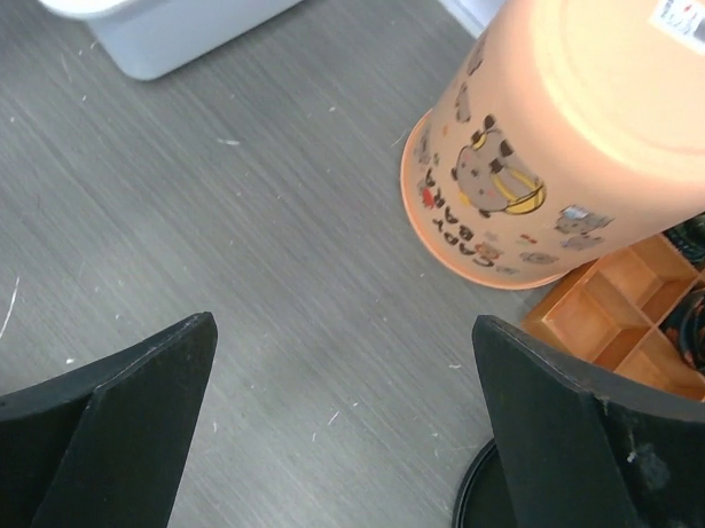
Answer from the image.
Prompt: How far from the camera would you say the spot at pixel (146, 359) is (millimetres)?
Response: 101

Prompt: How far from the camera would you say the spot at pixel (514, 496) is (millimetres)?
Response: 115

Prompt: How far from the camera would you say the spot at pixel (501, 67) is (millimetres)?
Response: 299

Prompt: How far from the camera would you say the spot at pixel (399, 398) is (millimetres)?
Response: 457

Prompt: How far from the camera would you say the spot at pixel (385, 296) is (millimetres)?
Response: 479

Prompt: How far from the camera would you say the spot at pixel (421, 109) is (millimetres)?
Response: 537

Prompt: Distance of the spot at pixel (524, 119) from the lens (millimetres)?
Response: 290

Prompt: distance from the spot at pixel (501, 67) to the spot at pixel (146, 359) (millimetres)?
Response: 289

